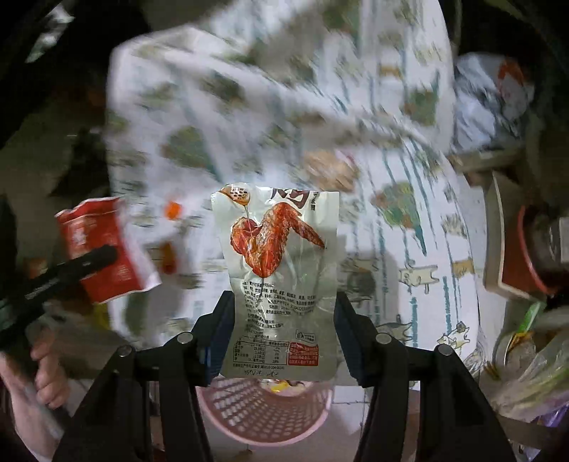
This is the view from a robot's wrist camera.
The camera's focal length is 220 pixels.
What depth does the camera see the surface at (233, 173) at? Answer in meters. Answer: 0.309 meters
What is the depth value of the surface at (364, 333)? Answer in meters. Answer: 0.078 meters
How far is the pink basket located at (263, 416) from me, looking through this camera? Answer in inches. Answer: 13.7 inches
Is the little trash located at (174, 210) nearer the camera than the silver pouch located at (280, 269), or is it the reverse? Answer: The silver pouch
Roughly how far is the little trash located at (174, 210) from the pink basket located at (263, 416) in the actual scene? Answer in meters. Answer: 0.447 meters
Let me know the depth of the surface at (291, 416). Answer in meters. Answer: 0.341 meters
